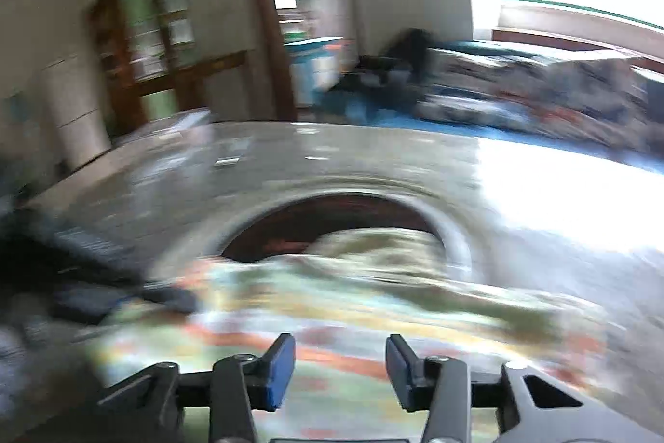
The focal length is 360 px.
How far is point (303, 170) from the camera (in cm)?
47.0
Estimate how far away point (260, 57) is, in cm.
239.7
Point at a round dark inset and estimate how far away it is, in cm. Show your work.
Position in the image: (297, 224)
Edges: (237, 234), (420, 213)
Size in pixels = sqrt((420 - 237)^2 + (234 - 213)^2) = 184 px
True size ≈ 19.0 cm
Distance = focal length * true size / size in pixels = 360 * 19.0 / 184 = 37.2 cm
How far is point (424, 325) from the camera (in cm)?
21.3
